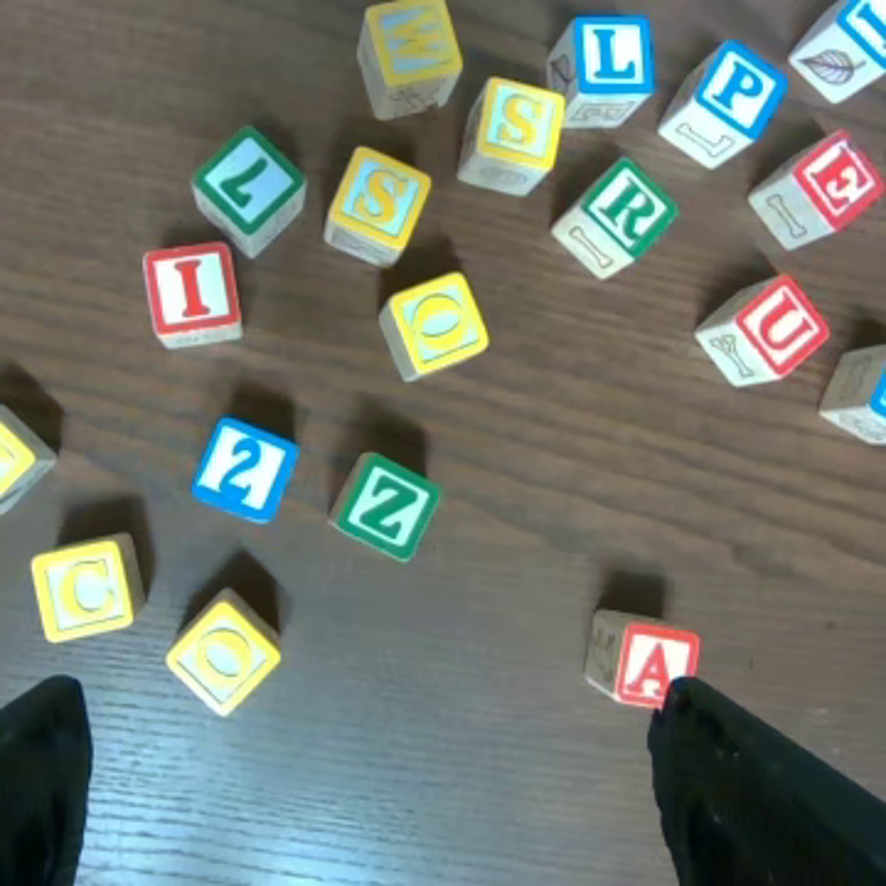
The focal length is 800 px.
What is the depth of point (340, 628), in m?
0.310
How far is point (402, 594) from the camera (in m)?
0.313
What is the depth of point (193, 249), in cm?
27.8
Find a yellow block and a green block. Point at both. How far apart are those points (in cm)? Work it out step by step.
Yellow block: pixel (520, 111), depth: about 29.2 cm
Green block: pixel (390, 500), depth: about 28.3 cm
Difference across the image: about 15.0 cm
Depth difference = 29.2 - 28.3 = 0.9 cm
Straight-line distance = sqrt(difference across the image^2 + depth difference^2) = sqrt(15.0^2 + 0.9^2) = 15.0 cm
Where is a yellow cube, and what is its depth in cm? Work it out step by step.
Position in the image: (225, 655)
Edge pixels: (191, 687), (260, 617)
Apparent size = sqrt((260 - 191)^2 + (687 - 617)^2) = 98 px
Real size: about 3.3 cm
Depth = focal length * real size / apparent size = 800 * 3.3 / 98 = 26.9 cm
